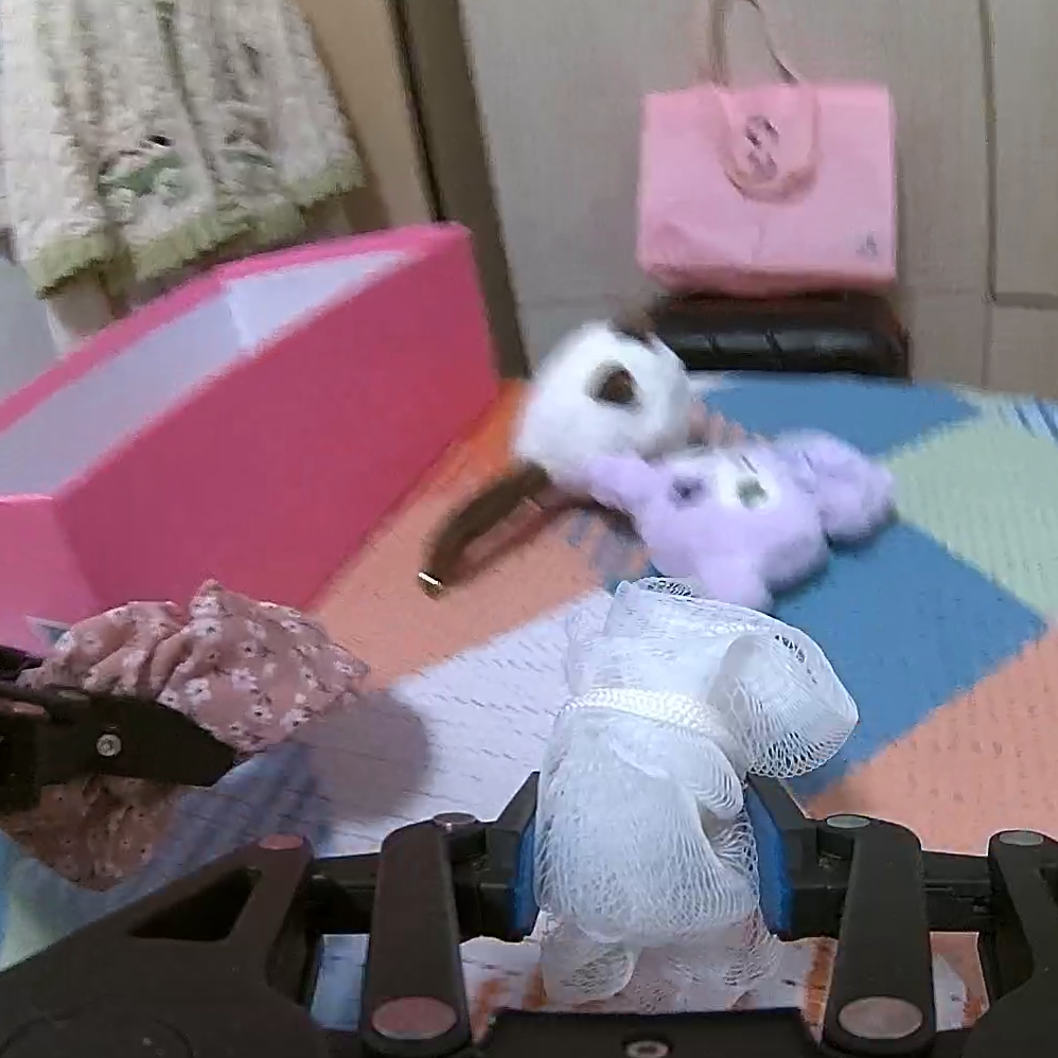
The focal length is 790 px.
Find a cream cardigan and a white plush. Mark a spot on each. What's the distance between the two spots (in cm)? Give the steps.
Cream cardigan: at (171, 118), depth ≈ 77.0 cm
White plush: at (565, 424), depth ≈ 31.6 cm
Difference in the image plane ≈ 85.7 cm
Depth difference = 77.0 - 31.6 = 45.4 cm
Distance = sqrt(difference in the image plane^2 + depth difference^2) = sqrt(85.7^2 + 45.4^2) = 97.0 cm
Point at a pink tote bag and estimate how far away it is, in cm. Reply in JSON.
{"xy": [772, 186], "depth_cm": 84.8}
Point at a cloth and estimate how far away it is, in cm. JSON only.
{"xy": [247, 669], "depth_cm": 17.6}
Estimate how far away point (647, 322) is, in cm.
95.2
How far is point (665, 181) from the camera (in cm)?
88.2
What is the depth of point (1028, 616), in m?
0.261
